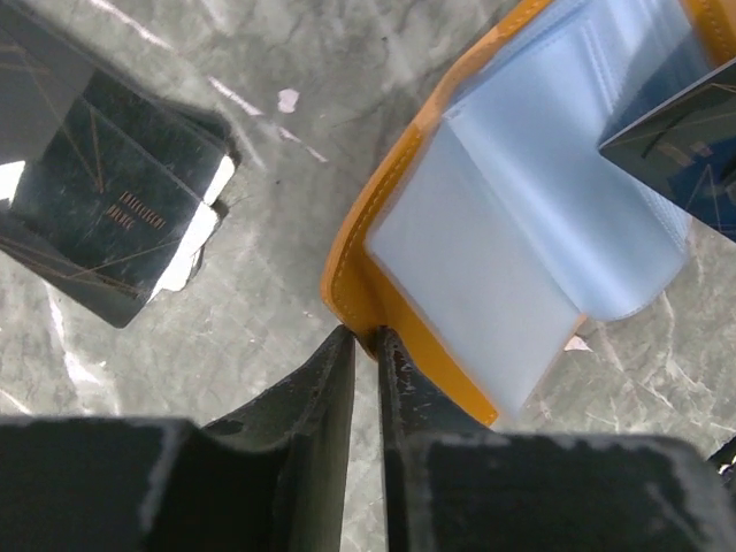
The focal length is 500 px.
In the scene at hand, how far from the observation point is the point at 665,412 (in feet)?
0.726

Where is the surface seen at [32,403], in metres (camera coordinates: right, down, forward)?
(-0.123, 0.046, 0.184)

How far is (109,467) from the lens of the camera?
3.2 centimetres

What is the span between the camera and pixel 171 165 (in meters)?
0.152

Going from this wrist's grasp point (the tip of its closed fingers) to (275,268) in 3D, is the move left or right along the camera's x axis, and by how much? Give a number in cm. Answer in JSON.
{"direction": "left", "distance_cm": 3.2}

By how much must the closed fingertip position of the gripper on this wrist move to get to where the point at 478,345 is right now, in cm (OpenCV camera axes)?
(3.8, 0.5, 1.6)

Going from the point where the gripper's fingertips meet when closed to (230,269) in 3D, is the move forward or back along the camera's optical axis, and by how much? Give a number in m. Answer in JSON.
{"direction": "forward", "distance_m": 0.023}

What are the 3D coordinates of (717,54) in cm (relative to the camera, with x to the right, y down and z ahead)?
(11.4, -7.3, 15.7)

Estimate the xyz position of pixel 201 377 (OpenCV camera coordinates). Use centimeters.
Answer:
(-6.2, 3.8, 18.8)

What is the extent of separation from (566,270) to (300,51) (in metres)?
0.112

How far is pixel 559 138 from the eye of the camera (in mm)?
153

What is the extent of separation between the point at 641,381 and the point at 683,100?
0.412 ft

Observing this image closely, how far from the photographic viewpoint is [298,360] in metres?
0.190

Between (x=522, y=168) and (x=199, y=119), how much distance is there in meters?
0.100

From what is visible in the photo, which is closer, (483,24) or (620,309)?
(483,24)

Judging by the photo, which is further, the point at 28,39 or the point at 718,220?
the point at 718,220

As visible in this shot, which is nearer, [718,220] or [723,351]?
[718,220]

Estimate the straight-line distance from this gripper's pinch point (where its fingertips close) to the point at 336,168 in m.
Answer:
0.056

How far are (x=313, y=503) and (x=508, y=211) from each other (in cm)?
11.5

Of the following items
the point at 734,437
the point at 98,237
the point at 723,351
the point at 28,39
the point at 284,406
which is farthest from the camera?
the point at 734,437

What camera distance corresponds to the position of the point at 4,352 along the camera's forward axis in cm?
17.6

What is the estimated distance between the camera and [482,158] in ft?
0.497

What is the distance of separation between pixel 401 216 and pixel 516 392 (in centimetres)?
7.9

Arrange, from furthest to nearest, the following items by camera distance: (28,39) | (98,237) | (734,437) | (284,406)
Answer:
(734,437) > (98,237) > (28,39) > (284,406)

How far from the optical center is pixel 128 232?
15.7cm

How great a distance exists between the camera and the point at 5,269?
164 millimetres

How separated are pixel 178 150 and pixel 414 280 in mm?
81
